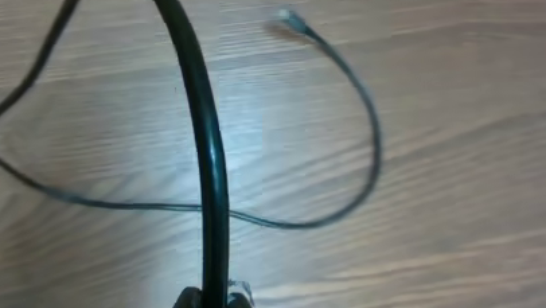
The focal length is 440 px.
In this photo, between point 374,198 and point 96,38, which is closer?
point 96,38

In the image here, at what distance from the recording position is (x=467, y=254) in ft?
1.493

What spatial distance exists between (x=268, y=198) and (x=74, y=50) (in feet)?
0.711

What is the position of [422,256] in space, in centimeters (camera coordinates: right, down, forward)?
(14.3, 9.9, 44.2)

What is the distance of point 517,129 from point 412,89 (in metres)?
0.124

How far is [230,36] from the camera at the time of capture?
1.328ft

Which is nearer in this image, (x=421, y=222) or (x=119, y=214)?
(x=119, y=214)

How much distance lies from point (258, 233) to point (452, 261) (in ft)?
0.650

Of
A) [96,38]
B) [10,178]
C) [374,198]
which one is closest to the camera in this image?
[10,178]

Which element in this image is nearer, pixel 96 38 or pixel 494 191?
pixel 96 38

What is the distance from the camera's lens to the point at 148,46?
383 millimetres

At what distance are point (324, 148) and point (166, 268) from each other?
182 millimetres

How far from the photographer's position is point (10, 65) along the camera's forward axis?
1.144ft

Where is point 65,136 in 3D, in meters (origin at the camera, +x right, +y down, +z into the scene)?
(-0.179, -0.015, 0.357)

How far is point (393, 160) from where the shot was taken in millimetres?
440

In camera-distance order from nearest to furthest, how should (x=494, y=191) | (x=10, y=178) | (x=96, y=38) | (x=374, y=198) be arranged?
(x=10, y=178) → (x=96, y=38) → (x=374, y=198) → (x=494, y=191)

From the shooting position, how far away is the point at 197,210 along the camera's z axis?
1.260 ft

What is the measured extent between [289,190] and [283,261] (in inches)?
2.57

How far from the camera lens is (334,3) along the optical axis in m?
0.436

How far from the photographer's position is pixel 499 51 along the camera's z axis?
483 mm

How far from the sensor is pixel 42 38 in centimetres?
35.8

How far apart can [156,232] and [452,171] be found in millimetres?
295

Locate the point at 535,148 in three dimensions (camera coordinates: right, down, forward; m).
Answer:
(0.270, -0.005, 0.486)
